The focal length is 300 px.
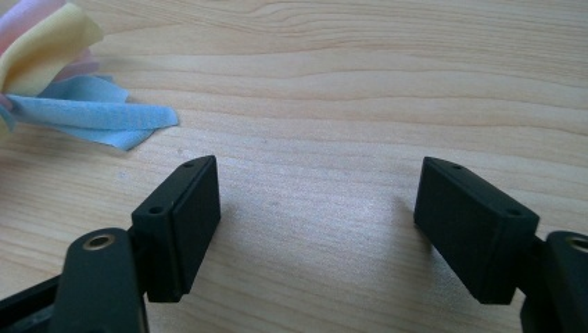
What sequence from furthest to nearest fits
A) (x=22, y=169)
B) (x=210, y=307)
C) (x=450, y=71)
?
(x=450, y=71) > (x=22, y=169) > (x=210, y=307)

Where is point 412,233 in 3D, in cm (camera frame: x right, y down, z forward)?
(4.0, 2.3, 10.0)

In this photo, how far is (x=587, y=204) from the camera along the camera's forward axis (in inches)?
4.15

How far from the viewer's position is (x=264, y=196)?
0.107 meters

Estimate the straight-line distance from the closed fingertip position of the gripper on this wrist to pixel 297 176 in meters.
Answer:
0.008

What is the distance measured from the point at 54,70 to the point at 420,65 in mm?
144

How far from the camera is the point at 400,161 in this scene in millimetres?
113

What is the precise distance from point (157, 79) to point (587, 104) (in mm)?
185

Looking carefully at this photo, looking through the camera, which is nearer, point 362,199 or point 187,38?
point 362,199

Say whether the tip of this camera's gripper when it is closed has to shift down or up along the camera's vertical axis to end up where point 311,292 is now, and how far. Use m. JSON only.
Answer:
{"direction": "down", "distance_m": 0.032}

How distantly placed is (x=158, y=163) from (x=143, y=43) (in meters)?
0.069

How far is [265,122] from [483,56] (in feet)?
0.354

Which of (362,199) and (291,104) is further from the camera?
(291,104)

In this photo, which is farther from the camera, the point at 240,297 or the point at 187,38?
the point at 187,38

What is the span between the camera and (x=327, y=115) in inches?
4.86

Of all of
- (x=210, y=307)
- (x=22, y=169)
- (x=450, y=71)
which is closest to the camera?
(x=210, y=307)

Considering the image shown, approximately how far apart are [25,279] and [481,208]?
0.130 meters

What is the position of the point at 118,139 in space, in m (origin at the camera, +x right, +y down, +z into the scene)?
(-0.066, -0.010, 0.113)

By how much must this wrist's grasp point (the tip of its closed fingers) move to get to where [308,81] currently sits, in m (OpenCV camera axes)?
(-0.002, -0.044, 0.020)

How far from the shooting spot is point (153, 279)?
0.066 meters

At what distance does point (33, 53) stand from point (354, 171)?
0.113 m

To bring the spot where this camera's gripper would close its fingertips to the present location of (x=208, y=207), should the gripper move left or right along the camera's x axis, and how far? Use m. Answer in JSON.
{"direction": "left", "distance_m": 0.032}

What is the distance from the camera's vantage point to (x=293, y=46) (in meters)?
0.143

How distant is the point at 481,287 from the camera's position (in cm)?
6.5

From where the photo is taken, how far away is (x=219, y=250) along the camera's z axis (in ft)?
0.321

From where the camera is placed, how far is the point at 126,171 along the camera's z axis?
0.111 meters

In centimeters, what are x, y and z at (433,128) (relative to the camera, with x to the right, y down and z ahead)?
(5.6, -1.5, 12.1)
